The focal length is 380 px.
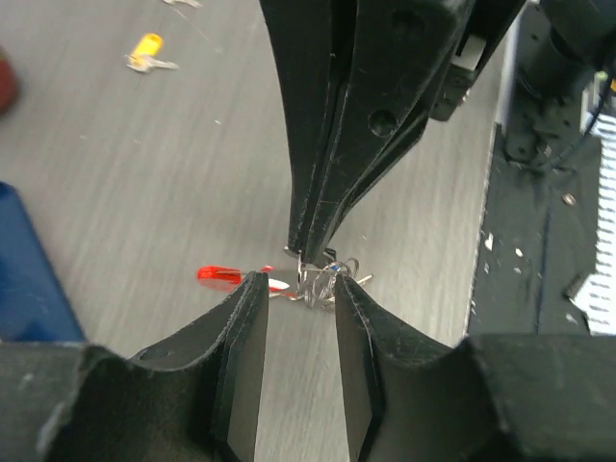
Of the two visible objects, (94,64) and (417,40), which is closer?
(417,40)

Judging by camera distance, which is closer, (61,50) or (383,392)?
(383,392)

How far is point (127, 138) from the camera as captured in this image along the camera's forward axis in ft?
1.347

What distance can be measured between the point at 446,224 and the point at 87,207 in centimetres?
36.6

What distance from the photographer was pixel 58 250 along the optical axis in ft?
1.249

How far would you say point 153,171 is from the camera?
1.306ft

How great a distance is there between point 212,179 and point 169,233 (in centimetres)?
6.9

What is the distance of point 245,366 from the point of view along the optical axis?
0.309 ft

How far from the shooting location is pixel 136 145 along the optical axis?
0.407m

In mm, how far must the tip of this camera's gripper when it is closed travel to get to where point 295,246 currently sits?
18

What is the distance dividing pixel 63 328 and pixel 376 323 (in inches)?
14.66

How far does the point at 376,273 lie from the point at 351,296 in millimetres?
248

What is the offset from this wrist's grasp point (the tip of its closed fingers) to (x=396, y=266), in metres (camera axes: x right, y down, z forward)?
(0.086, 0.013, 0.208)

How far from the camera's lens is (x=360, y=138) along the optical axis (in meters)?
0.115

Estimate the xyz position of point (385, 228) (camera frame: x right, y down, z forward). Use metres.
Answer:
(0.074, -0.004, 0.367)

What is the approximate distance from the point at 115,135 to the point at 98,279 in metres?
0.159

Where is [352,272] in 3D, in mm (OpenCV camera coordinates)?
(41, 38, 357)

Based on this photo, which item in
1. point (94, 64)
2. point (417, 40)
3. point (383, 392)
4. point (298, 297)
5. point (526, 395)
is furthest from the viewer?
point (94, 64)

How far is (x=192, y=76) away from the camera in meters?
0.427

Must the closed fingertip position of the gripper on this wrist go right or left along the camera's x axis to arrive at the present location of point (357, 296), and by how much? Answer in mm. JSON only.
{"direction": "right", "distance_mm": 18}

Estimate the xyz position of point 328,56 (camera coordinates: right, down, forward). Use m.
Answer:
(0.005, -0.045, 0.097)

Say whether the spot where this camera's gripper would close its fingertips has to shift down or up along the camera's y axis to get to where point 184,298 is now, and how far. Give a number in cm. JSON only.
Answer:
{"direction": "down", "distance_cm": 4.5}

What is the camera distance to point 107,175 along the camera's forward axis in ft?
1.312

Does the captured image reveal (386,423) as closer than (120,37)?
Yes

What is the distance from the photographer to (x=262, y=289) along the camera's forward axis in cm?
12.9

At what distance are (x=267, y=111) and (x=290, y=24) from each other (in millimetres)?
329

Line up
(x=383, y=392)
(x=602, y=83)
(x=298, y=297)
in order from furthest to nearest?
1. (x=602, y=83)
2. (x=298, y=297)
3. (x=383, y=392)
